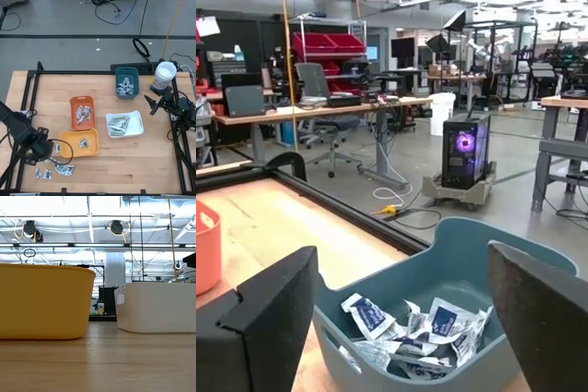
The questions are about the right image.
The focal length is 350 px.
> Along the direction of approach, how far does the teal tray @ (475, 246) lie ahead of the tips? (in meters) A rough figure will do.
approx. 0.23 m
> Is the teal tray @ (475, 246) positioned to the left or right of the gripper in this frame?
right
